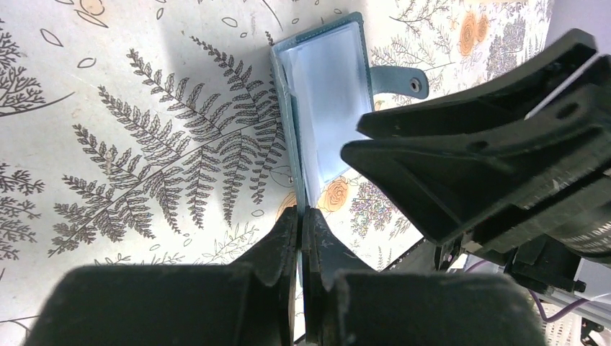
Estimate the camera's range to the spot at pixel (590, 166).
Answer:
11 centimetres from the camera.
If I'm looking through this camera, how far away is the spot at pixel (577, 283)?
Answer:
36 centimetres, roughly.
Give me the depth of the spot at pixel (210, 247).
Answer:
Looks like 18 centimetres.
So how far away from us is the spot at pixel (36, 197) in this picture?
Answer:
It's about 12 centimetres away.
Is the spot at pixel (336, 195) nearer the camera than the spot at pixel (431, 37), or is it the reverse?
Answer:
The spot at pixel (336, 195) is nearer the lens.
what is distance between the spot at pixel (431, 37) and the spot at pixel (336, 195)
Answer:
It's about 18 centimetres.
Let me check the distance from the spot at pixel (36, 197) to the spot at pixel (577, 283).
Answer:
About 50 centimetres, straight-line.
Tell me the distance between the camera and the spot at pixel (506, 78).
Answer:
That's 16 centimetres.
